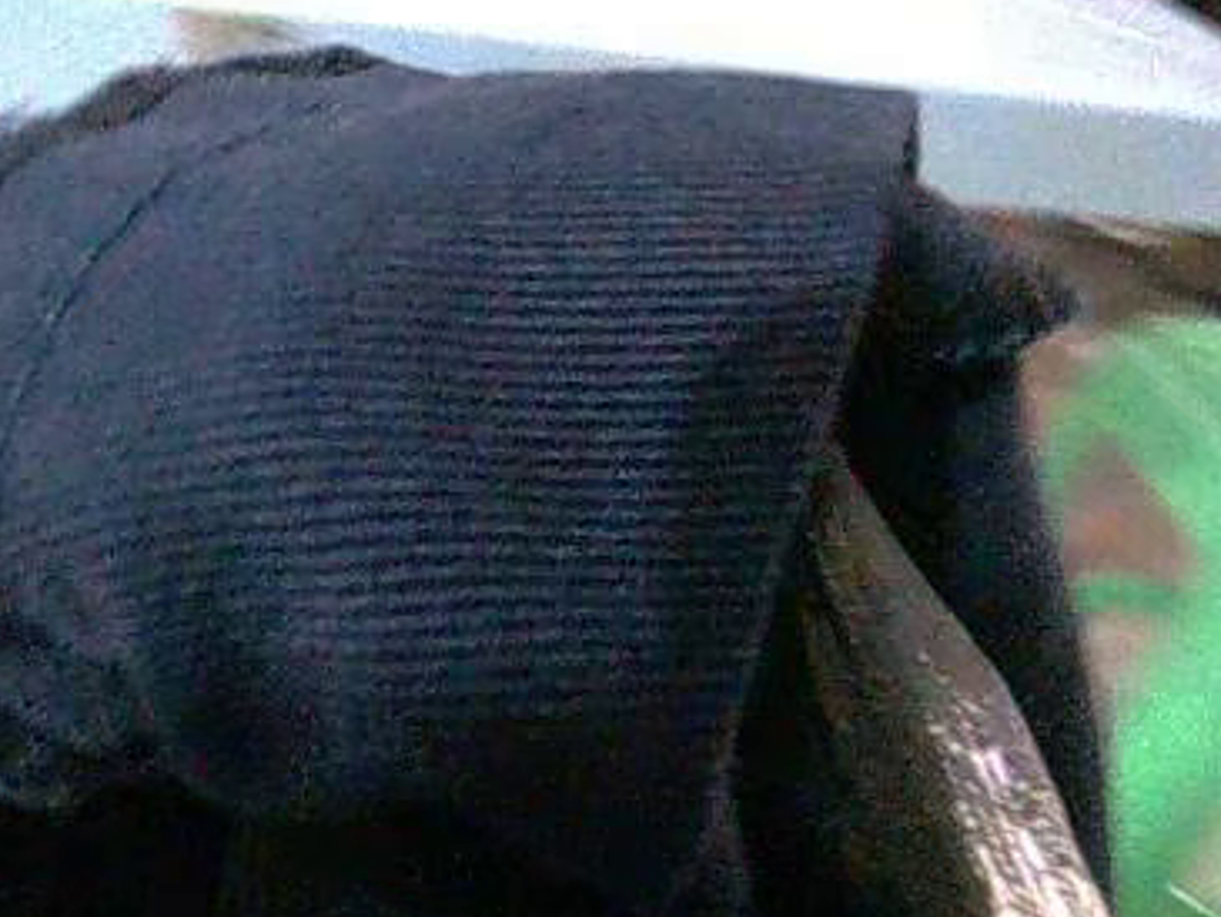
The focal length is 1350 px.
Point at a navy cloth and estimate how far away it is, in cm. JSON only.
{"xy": [299, 440], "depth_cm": 5.7}
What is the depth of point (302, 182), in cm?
6.6
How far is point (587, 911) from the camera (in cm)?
6.0
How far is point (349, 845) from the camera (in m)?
0.061
